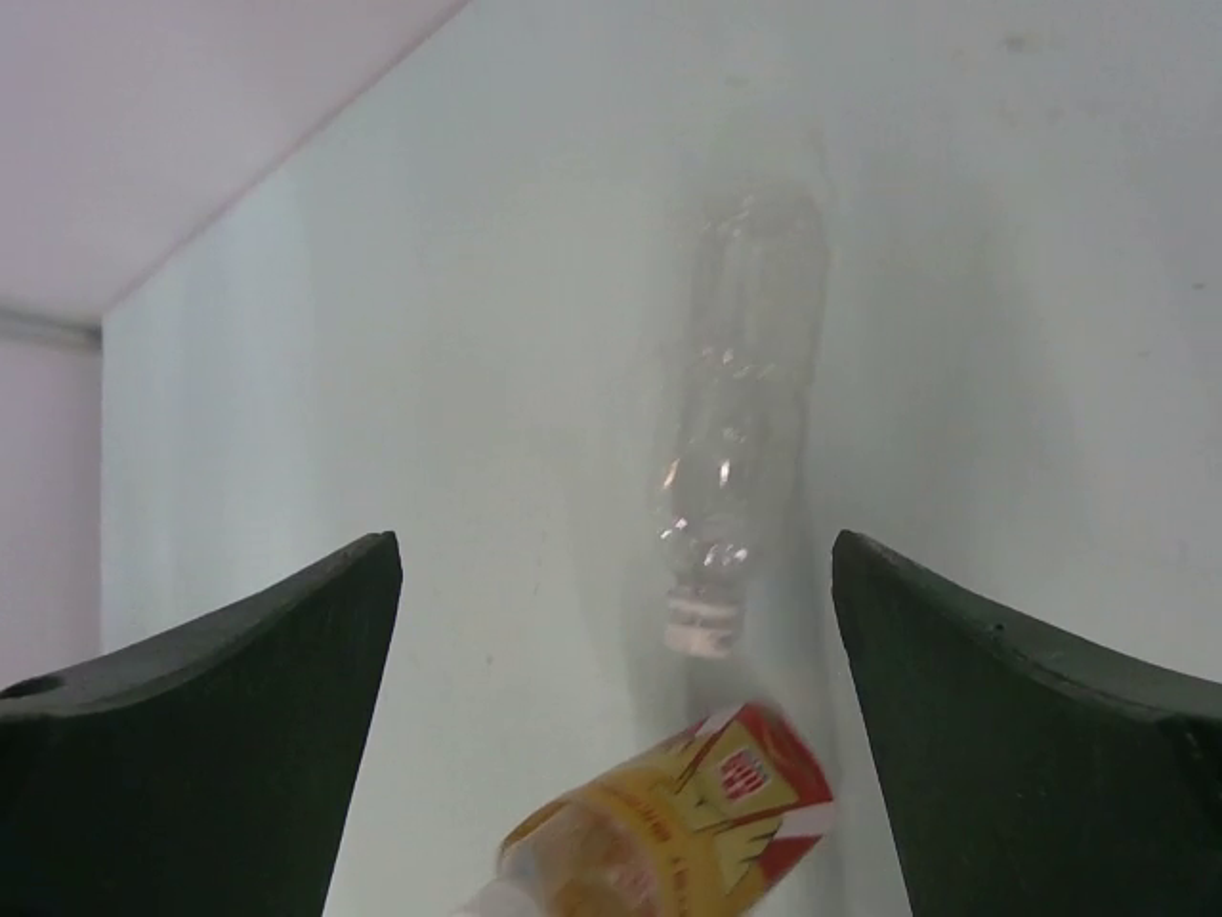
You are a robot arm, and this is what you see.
[request] Tell me how wide the white cap @ 701,625 is. (in mm) Just the number.
[reply] 31
[request] How much does the bottle @ 745,363 measure along its longest side in mm? Just the number.
[reply] 233
[request] What depth does the camera see the white cap @ 701,625 at in mm? Just the number.
[reply] 327
